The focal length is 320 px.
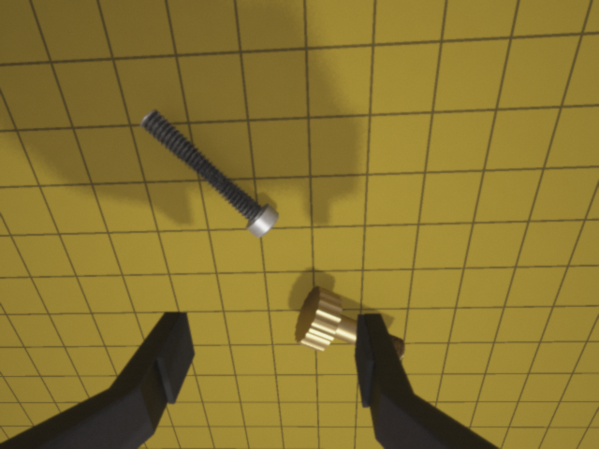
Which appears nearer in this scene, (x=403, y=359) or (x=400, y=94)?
(x=400, y=94)

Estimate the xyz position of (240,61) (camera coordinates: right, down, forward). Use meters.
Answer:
(-0.019, -0.052, 0.104)

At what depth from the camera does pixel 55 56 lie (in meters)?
0.105

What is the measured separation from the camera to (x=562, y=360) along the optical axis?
0.508 ft

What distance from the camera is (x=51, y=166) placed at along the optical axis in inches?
4.76

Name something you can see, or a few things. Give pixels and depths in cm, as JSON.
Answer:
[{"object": "bolt", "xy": [190, 155], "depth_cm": 10.9}]

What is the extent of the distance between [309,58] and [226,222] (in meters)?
0.066

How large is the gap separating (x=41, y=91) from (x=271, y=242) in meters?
0.095

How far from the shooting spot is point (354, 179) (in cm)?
11.9

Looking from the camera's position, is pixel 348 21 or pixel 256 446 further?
pixel 256 446

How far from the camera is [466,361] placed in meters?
0.157

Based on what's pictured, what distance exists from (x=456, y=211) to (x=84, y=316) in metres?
0.170

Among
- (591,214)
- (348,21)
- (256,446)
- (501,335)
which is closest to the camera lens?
(348,21)

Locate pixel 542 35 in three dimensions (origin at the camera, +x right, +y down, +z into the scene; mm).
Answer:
(74, -57, 98)

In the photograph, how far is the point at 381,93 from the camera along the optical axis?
10.6 centimetres

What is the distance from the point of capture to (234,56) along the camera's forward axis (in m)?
0.103

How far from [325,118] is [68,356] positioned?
0.171m

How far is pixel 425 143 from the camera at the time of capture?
4.45 inches
